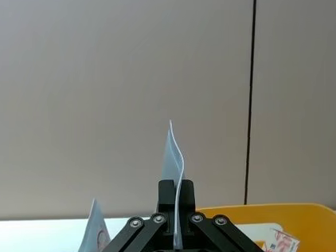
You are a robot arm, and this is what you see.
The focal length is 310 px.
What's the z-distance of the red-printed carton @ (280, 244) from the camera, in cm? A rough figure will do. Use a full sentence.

The distance between the lens and the red-printed carton @ (280, 244) is 36 centimetres.

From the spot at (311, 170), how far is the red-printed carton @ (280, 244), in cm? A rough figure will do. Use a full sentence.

The distance of the spot at (311, 170) from the red-printed carton @ (280, 244) is about 20 centimetres.

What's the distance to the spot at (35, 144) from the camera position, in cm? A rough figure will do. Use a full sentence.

The spot at (35, 144) lies at roughly 50 centimetres from the camera.

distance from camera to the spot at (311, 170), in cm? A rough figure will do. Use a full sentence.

From the viewpoint of this photo, the spot at (311, 170) is 52 centimetres away.

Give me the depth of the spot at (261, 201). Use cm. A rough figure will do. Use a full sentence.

The spot at (261, 201) appears at a camera distance of 55 centimetres.

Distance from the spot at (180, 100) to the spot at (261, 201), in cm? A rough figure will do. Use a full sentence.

The distance of the spot at (261, 201) from the spot at (180, 100) is about 24 centimetres.

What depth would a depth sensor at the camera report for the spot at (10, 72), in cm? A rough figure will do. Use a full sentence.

Along the camera's viewing axis, the spot at (10, 72) is 45 centimetres out.

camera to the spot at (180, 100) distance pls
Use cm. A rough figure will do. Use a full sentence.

Relative to the camera, the spot at (180, 100) sits at a depth of 47 centimetres.

